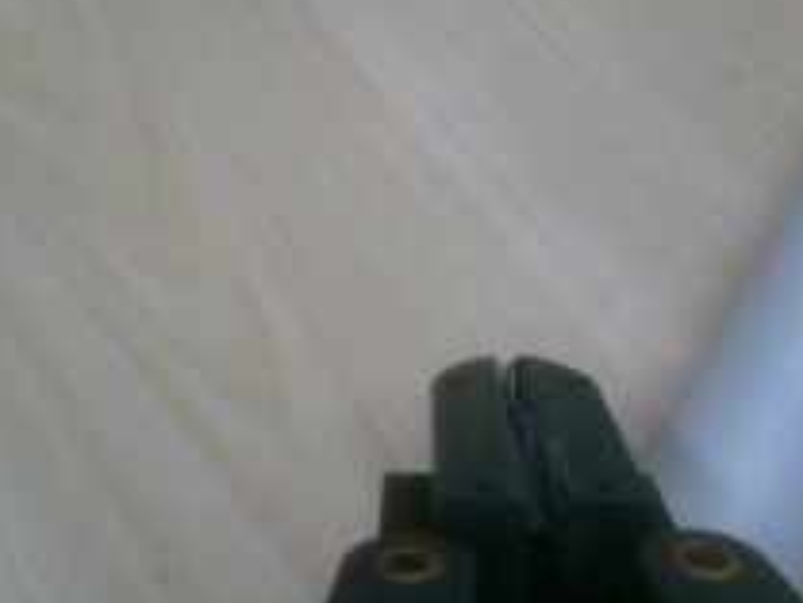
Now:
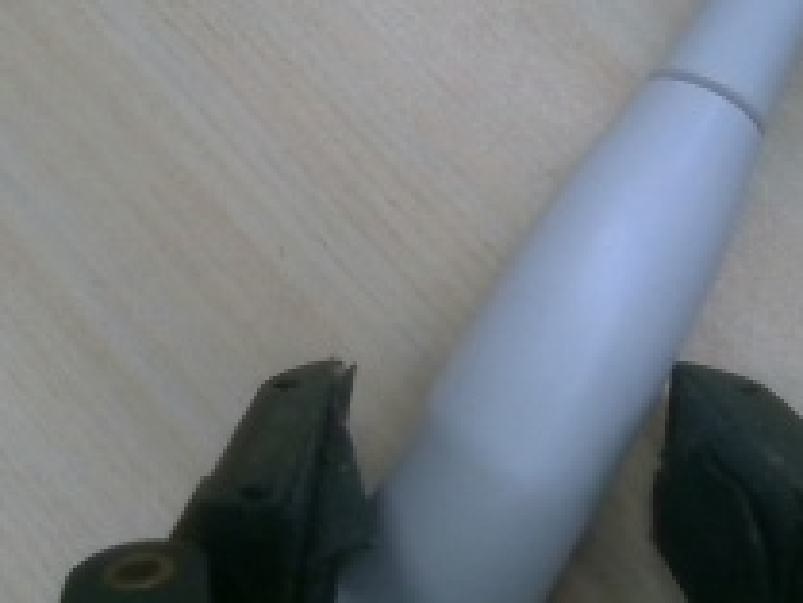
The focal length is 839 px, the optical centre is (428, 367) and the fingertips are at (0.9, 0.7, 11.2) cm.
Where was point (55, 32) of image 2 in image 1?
out of view
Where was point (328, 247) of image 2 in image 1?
[650, 110]
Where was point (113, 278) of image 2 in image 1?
[459, 121]
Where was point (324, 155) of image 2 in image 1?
[649, 46]
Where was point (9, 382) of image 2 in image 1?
[356, 193]
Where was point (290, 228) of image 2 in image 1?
[617, 94]
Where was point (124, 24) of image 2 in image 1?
out of view
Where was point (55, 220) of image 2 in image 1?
[413, 78]
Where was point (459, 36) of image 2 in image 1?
out of view
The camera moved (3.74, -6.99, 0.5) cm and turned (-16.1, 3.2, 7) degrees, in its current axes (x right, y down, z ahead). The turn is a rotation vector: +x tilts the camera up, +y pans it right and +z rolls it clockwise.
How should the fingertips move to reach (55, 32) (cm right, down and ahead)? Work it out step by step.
Same point in image 1: out of view, so can't triangulate
Depth by eye: about 12.9 cm
Right of the camera = (x - centre x) * depth / focal length = (55 - 428) * 12.9 / 839 = -5.7 cm
Down from the camera = (y - centre y) * depth / focal length = (32 - 367) * 12.9 / 839 = -5.2 cm
Offset = (right, down, depth) - fingertips = (-5.7, -5.2, 12.9) - (0.9, 0.7, 11.2) = (-6.6, -5.9, 1.7) cm
Between the fingers? no
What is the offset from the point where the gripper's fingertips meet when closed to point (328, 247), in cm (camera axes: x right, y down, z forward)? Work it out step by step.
Same point in image 1: (650, 110)
Lens distortion: small
With the camera's turn undone = (650, 110) rotated by (16.1, -3.2, -7) degrees = (576, -202)
Disparity in y = -202 - 247 = -449 px
Pixels from centre = -202 - 367 = -569 px
Depth = (focal length * move down - pixels from centre * move ahead) / disparity = (839 * (-6.99) - (-569) * 0.5) / (-449) = (-5864.61 - (-284.5)) / (-449) = -5580.11 / (-449) = 12.4 cm
Right of the camera = (x - centre x) * depth / focal length = (328 - 428) * 12.4 / 839 = -1.5 cm
Down from the camera = (y - centre y) * depth / focal length = (247 - 367) * 12.4 / 839 = -1.8 cm
Offset = (right, down, depth) - fingertips = (-1.5, -1.8, 12.4) - (0.9, 0.7, 11.2) = (-2.4, -2.5, 1.2) cm
Between the fingers? no
